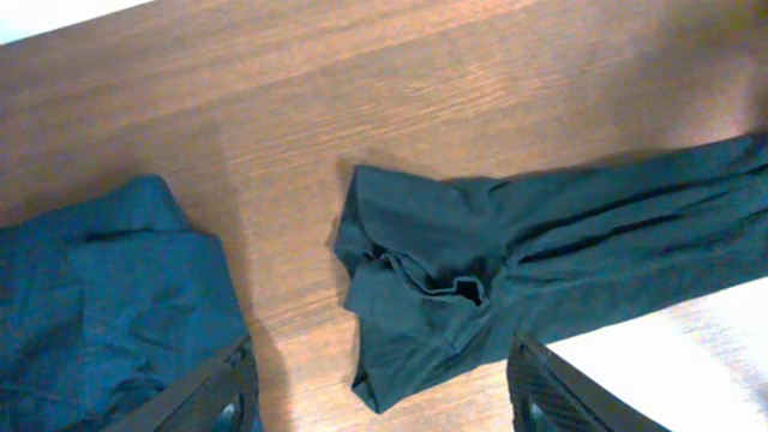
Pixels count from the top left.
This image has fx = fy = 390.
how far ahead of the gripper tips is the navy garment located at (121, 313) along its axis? 0.219 meters
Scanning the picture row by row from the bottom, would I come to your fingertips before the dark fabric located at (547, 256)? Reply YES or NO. YES
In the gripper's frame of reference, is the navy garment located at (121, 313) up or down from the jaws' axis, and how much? 0.174 meters down
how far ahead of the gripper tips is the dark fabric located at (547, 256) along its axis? 0.262 meters
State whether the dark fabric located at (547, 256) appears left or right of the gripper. right
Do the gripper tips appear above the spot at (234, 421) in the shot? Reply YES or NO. YES
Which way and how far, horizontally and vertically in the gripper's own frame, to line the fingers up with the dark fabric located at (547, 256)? 0.163 meters right and 0.135 meters down
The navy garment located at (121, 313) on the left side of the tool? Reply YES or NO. YES
